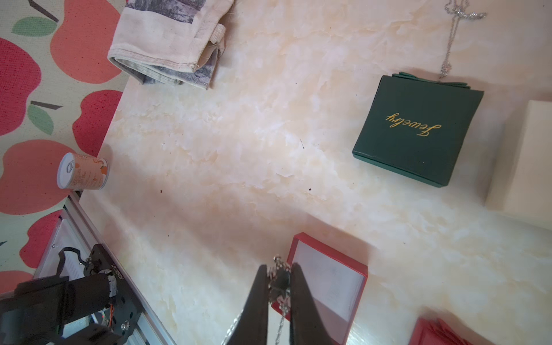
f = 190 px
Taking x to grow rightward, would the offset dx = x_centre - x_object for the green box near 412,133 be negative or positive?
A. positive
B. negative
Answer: B
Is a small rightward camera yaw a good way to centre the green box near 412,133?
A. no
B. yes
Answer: B
